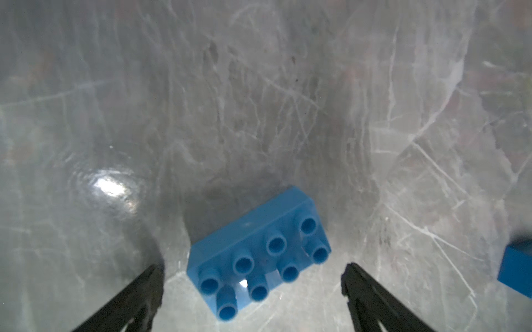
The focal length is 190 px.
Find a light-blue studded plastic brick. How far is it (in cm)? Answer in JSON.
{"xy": [255, 255], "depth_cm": 8.7}
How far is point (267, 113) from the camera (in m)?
0.090
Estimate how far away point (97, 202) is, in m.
0.082
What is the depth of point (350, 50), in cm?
9.3
